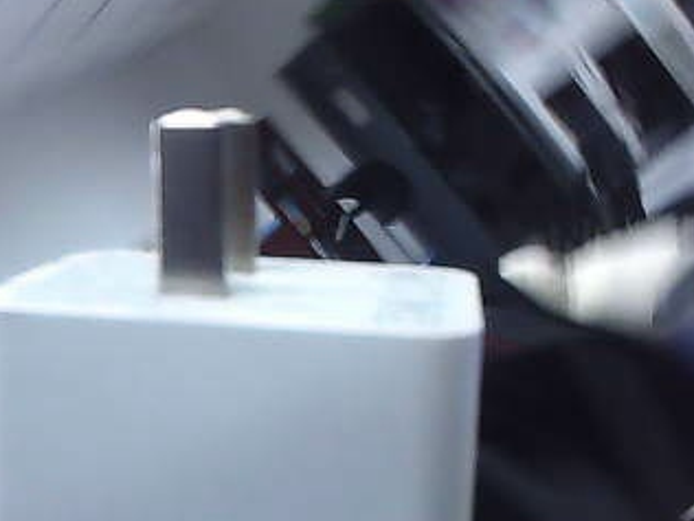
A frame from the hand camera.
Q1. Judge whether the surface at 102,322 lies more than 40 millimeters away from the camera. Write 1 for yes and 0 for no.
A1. 1

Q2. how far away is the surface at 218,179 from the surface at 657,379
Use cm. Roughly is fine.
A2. approximately 177 centimeters

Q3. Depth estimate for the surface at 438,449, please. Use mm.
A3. approximately 83 millimeters

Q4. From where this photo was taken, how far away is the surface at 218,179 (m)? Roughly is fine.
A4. approximately 0.09 meters

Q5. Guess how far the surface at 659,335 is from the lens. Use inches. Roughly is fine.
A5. approximately 69 inches

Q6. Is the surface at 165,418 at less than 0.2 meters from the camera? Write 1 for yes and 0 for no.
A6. 1

